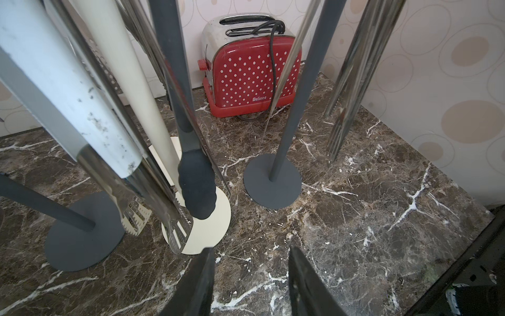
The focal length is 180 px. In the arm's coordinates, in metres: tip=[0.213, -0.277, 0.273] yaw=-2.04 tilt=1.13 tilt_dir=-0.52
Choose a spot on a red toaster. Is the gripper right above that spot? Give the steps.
Red toaster: pixel (235, 64)
Spot straight below the gripper: (237, 289)
Offset right in the image ≈ -0.023 m
Offset up in the image ≈ 0.400 m
Image right, in the arm's axes = (cos(yaw), sin(yaw)) = (cos(-2.04), sin(-2.04)) = (-0.452, -0.892)
Image up, in the arm's axes = (-sin(yaw), cos(yaw)) = (0.892, -0.452)
Move = offset right × image right + offset up × image up = -0.023 × (-0.452, -0.892) + 0.400 × (0.892, -0.452) = (0.367, -0.160) m
Goal = tip + move = (0.213, -0.277) + (0.367, -0.160) = (0.580, -0.437) m
Distance to move = √(0.367² + (-0.160)²) = 0.400 m
Lined up (within 0.02 m)? 0.400 ≥ 0.02, so no
